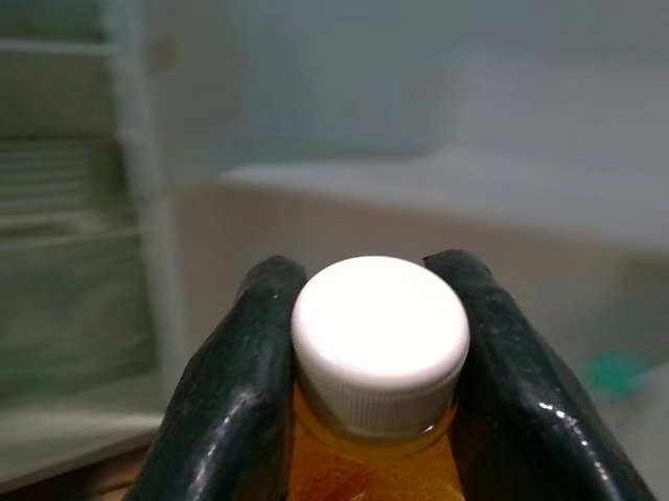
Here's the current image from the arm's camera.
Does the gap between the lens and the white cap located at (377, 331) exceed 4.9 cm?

yes

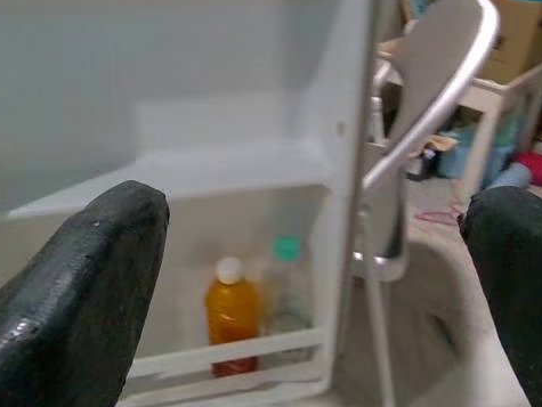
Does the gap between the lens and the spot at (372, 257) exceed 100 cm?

no

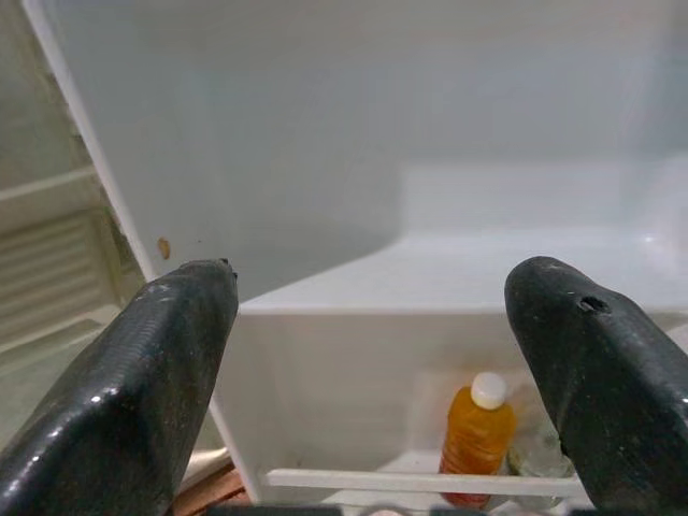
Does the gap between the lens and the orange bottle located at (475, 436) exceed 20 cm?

yes

